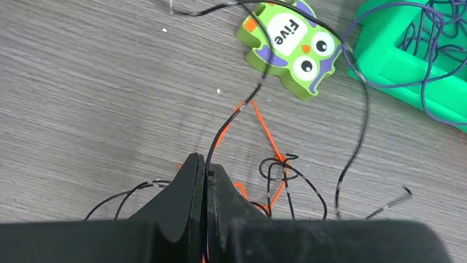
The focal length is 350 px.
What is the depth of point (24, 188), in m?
0.211
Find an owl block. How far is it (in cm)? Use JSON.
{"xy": [306, 47], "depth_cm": 23.6}
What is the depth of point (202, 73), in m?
0.239
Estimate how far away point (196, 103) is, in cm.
23.6
